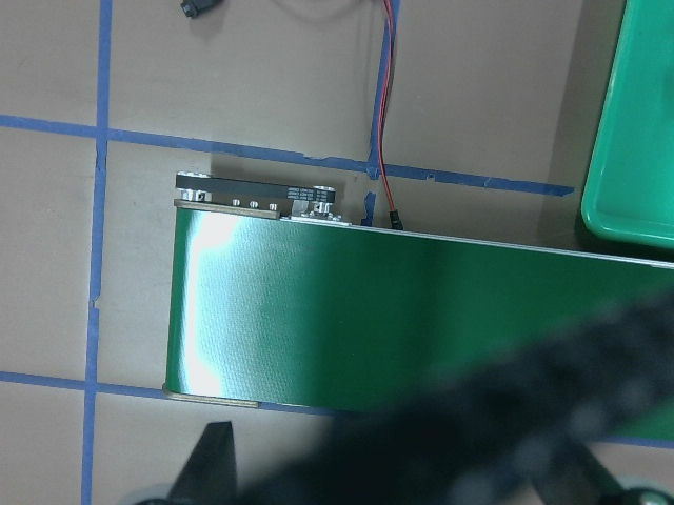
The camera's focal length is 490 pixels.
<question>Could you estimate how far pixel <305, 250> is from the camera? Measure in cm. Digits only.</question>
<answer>38</answer>
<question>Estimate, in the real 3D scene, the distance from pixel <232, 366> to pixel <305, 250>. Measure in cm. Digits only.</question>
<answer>11</answer>
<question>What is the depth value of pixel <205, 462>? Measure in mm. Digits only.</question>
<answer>121</answer>
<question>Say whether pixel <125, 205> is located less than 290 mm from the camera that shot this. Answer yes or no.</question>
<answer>no</answer>
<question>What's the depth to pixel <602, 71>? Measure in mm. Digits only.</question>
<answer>428</answer>
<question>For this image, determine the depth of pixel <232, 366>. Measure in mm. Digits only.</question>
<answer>390</answer>
